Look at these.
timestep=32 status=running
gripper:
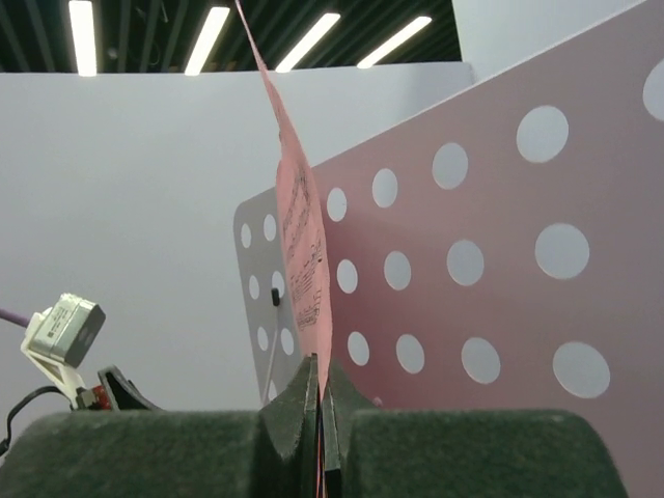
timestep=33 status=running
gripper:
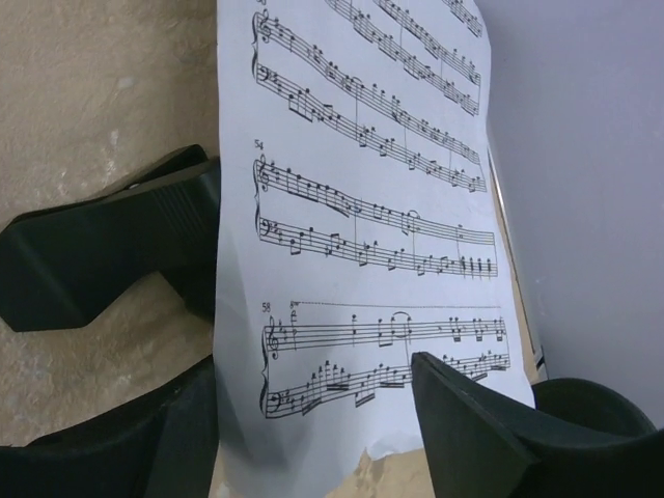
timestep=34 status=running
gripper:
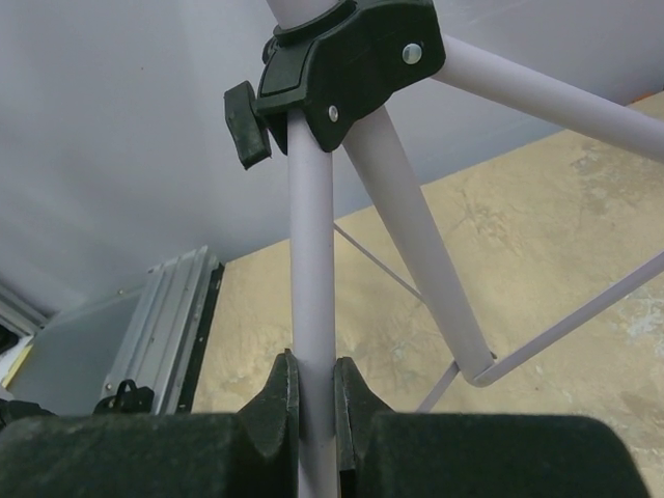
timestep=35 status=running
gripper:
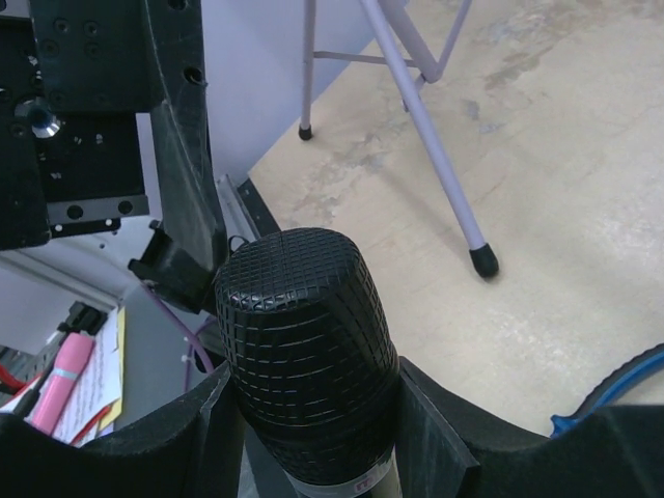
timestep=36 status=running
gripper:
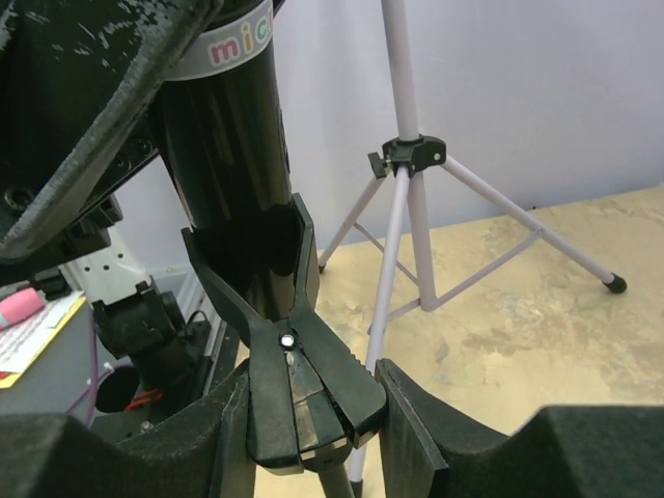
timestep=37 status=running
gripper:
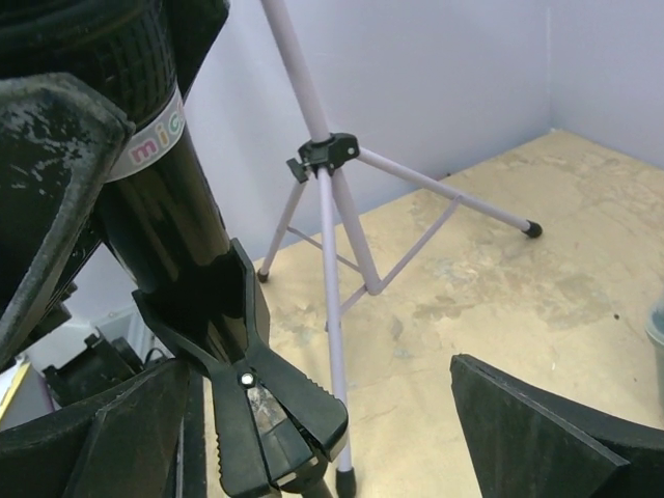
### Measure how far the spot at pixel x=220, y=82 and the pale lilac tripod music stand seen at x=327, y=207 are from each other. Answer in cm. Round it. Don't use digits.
thirty-five centimetres

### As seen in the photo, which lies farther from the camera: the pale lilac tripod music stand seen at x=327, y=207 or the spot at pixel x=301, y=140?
the spot at pixel x=301, y=140

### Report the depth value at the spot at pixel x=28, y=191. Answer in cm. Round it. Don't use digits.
nine centimetres

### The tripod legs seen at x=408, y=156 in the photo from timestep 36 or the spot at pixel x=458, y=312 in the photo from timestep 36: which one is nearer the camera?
the tripod legs seen at x=408, y=156 in the photo from timestep 36

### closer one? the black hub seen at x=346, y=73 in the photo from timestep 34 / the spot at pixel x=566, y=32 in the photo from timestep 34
the black hub seen at x=346, y=73 in the photo from timestep 34

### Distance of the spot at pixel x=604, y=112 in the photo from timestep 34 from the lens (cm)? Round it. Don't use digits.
sixteen centimetres

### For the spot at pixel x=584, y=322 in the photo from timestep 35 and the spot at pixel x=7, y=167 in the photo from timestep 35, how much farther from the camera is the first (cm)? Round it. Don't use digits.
fifteen centimetres

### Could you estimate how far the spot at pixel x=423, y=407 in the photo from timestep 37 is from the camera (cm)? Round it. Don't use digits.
forty-six centimetres

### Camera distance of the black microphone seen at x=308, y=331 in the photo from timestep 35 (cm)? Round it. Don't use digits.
ten centimetres

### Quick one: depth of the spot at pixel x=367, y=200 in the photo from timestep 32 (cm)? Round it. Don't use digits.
twenty-four centimetres

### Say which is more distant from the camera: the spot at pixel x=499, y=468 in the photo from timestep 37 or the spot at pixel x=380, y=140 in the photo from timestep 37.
the spot at pixel x=380, y=140 in the photo from timestep 37

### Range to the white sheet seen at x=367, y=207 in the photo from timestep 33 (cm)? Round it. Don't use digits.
nineteen centimetres

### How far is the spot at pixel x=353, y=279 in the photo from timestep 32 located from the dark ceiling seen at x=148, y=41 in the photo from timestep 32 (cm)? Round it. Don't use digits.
three hundred forty-six centimetres

